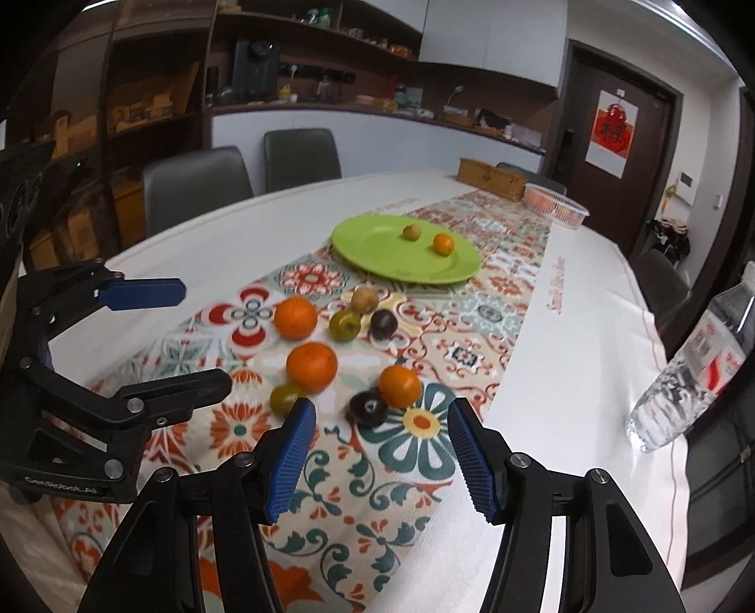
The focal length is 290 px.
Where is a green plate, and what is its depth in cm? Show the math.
Pixel: (378, 249)
Endpoints: (332, 231), (479, 268)
Apparent size = sqrt((479 - 332)^2 + (268 - 231)^2) = 152 px
True size ≈ 21.7 cm
Distance from the camera = focal length * true size / apparent size = 290 * 21.7 / 152 = 41.4 cm
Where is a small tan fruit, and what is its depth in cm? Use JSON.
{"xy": [412, 231], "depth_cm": 44.4}
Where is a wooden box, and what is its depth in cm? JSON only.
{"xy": [490, 179], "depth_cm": 92.2}
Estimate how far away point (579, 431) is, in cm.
21.6
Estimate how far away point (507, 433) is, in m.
0.212
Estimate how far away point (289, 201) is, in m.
0.571
